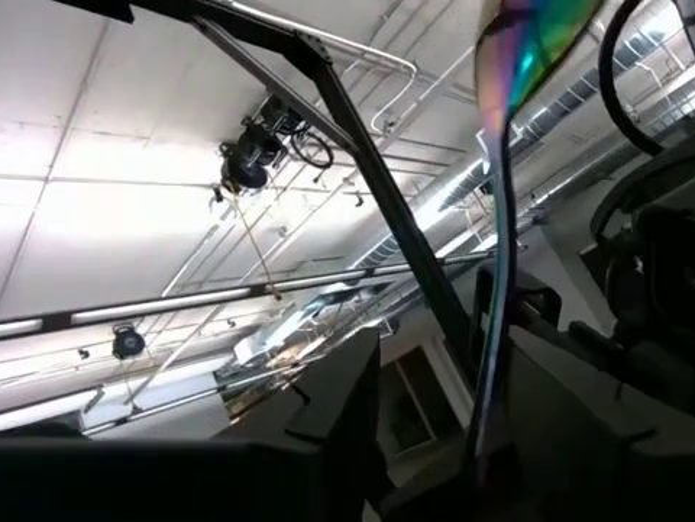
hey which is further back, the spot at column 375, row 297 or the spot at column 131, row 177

the spot at column 375, row 297

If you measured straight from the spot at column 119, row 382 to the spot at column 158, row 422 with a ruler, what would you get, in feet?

2.4 ft

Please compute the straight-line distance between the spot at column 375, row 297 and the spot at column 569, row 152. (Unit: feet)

8.7 ft

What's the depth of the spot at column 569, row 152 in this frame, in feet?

15.2 ft

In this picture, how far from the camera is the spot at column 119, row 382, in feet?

15.7 ft

